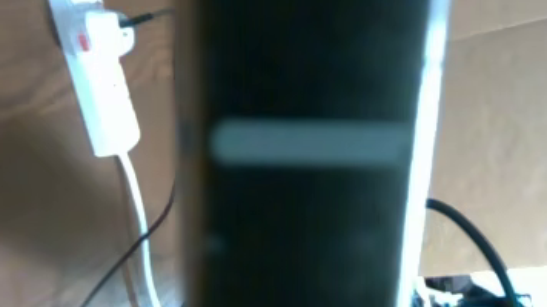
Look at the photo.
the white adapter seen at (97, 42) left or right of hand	left
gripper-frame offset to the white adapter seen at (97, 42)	left 18.1 cm; down 10.8 cm; forward 39.7 cm
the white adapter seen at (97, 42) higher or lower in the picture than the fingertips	higher
